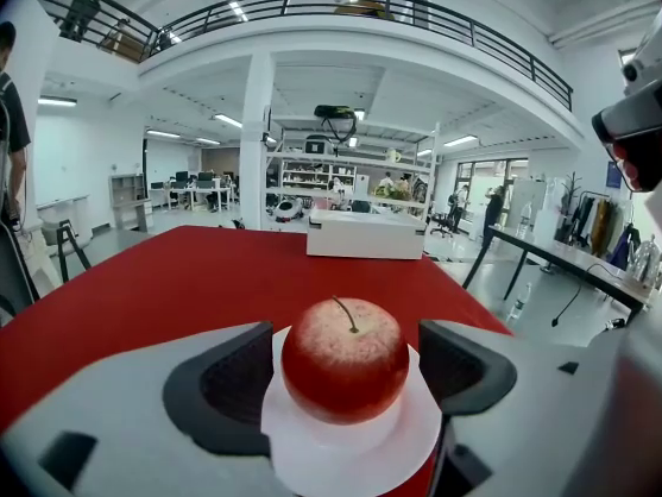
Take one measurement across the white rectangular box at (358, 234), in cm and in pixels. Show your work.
True size ≈ 24.0 cm
Edges: (308, 233), (423, 237)
Size in the image = √((423 − 308)² + (237 − 233)²) = 115 px
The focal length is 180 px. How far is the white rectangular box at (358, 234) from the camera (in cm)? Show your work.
Distance from the camera = focal length × true size / size in the image = 180 × 24.0 / 115 = 37.6 cm
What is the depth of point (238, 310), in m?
0.188
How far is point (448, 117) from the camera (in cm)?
318.6
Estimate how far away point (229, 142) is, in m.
4.922
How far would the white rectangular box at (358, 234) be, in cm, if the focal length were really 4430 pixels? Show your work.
Distance from the camera = focal length × true size / size in the image = 4430 × 24.0 / 115 = 924.5 cm
